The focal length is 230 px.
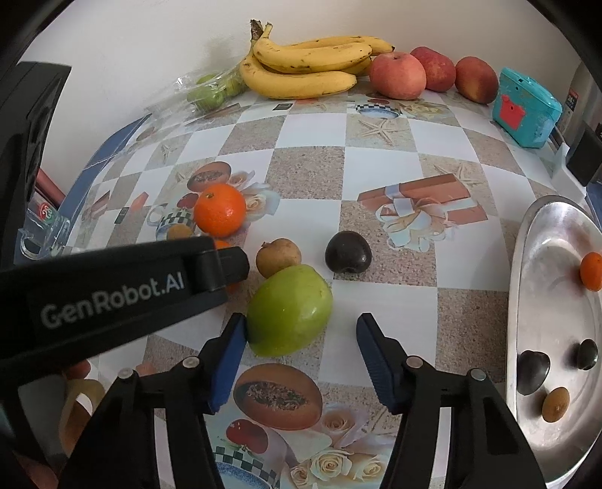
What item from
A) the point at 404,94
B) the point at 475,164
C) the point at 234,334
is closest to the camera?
the point at 234,334

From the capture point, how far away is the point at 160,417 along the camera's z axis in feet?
0.37

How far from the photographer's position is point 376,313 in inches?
4.92

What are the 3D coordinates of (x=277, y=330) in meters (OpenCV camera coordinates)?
(-0.010, 0.033, 0.102)

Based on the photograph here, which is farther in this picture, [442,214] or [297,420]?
[442,214]

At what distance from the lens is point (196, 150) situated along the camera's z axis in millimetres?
235

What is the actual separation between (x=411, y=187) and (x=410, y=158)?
0.03 meters

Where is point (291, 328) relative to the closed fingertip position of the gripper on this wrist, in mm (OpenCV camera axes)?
(-5, -5, -28)

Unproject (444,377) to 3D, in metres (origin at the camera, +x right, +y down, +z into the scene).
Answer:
(0.053, 0.044, 0.065)

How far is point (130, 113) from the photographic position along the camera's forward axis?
0.40 meters

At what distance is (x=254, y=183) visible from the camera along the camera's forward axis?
0.617ft

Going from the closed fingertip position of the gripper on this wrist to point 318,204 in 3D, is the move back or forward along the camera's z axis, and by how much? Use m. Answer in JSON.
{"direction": "forward", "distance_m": 0.036}

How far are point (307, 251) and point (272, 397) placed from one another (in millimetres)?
93

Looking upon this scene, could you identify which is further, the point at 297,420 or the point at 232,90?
the point at 232,90

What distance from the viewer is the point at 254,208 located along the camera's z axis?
17.6cm

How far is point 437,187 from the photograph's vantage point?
0.496 feet

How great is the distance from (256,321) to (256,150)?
17.0 cm

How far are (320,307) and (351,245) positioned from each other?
1.65 inches

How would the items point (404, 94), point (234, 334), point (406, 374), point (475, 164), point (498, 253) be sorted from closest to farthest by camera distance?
point (406, 374), point (234, 334), point (498, 253), point (475, 164), point (404, 94)

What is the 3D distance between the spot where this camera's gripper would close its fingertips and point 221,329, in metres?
0.05

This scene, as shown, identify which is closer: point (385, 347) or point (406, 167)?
point (385, 347)

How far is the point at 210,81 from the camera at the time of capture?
0.774 feet

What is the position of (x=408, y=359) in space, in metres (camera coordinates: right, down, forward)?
(0.041, 0.038, 0.074)

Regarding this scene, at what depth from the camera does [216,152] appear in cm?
22.2

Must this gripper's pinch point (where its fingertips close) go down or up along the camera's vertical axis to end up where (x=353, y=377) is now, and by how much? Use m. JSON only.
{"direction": "down", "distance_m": 0.028}

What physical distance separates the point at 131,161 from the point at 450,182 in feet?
1.39

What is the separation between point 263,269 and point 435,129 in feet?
0.72
